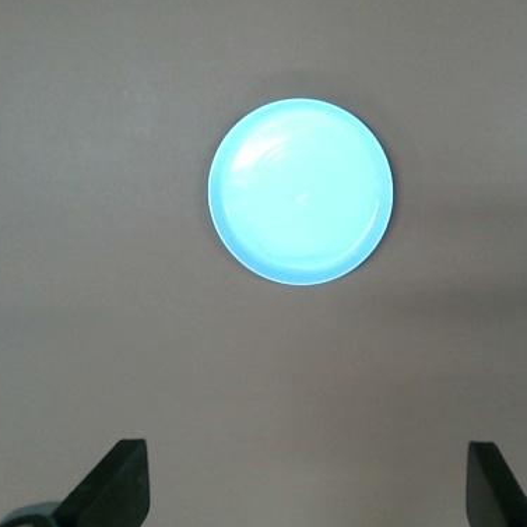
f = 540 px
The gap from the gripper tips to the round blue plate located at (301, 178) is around 417 mm.
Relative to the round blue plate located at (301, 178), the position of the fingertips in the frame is lower.
